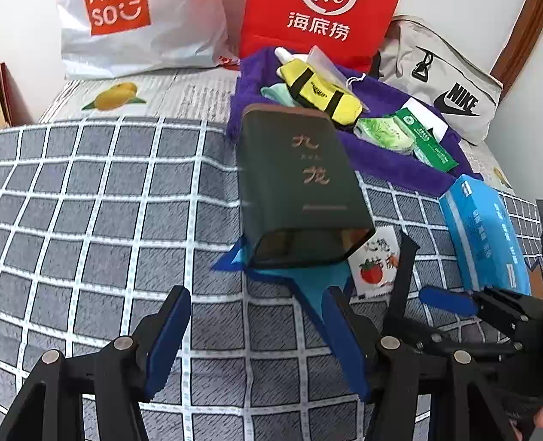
Q: Is the gap between the camera and the spot at pixel (99, 399) smaller than 3 cm?
A) Yes
B) No
A: B
Q: Of the spot at pixel (161, 147) and the spot at pixel (276, 39), which sits deeper in the scene?
A) the spot at pixel (276, 39)
B) the spot at pixel (161, 147)
A: A
Q: Which is nearer in depth, the spot at pixel (177, 325) or the spot at pixel (195, 400)?
A) the spot at pixel (195, 400)
B) the spot at pixel (177, 325)
A: B
Q: Estimate depth: the spot at pixel (208, 351).
A) 33.8 cm
B) 50.5 cm
C) 22.7 cm
D) 15.2 cm
A: D
Q: distance camera the spot at pixel (274, 415)
A) 13.6 cm
B) 9.7 cm
A: A
Q: Quick check: how far is the spot at pixel (161, 147) from the spot at pixel (208, 351)?
A) 4.4 cm
B) 17.7 cm
C) 8.8 cm
D) 2.2 cm
A: B
